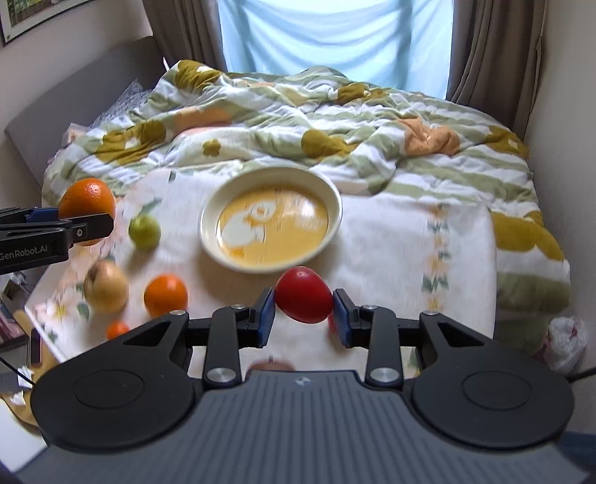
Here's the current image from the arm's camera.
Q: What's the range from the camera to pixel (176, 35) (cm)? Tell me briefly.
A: The distance from the camera to pixel (176, 35) is 122.6 cm.
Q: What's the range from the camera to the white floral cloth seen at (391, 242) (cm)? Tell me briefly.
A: The distance from the camera to the white floral cloth seen at (391, 242) is 36.2 cm.
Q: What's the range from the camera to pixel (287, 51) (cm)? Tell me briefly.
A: The distance from the camera to pixel (287, 51) is 137.0 cm.
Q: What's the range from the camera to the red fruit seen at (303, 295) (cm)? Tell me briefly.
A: The distance from the camera to the red fruit seen at (303, 295) is 13.6 cm.
